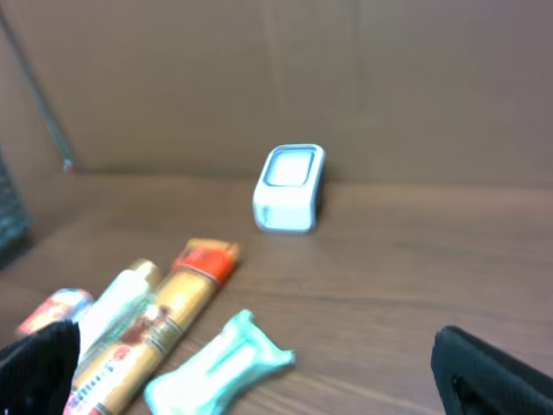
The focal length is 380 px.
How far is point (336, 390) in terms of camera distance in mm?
333

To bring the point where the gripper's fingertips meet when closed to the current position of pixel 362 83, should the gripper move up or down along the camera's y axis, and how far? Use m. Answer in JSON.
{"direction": "up", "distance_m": 0.224}

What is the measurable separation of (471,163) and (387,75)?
18.1 cm

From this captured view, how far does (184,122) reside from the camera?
768 mm

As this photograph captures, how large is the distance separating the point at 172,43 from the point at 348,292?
21.49 inches

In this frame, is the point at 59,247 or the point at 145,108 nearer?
the point at 59,247

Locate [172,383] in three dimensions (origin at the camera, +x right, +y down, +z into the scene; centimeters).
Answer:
(-9.6, 16.2, 34.0)

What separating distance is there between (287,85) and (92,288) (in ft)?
1.449

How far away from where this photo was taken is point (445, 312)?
38.6 cm

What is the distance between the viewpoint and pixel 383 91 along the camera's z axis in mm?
571

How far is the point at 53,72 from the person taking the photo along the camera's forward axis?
33.99 inches

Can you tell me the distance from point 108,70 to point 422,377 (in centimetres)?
80.0

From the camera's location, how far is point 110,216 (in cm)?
72.4

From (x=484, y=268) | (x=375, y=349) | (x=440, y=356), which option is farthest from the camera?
(x=484, y=268)

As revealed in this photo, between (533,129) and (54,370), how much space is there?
0.604 meters

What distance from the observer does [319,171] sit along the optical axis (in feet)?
1.847

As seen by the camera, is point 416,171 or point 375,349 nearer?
point 375,349

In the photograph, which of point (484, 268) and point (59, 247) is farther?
point (59, 247)

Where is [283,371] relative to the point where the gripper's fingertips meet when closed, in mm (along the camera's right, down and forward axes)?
(12, 122, 262)

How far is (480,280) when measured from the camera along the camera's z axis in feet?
1.361

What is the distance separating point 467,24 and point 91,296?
2.022 feet

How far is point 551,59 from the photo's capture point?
470 mm

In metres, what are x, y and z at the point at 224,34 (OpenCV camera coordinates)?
(-0.089, -0.295, 0.629)

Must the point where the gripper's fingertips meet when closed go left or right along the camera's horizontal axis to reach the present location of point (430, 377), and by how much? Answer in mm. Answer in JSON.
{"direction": "right", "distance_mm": 138}

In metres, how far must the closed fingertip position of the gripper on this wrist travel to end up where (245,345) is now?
0.273

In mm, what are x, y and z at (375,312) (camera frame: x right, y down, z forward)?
(104, 111, 401)

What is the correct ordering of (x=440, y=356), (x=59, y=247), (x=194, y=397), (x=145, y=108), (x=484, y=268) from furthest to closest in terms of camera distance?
(x=145, y=108)
(x=59, y=247)
(x=484, y=268)
(x=194, y=397)
(x=440, y=356)
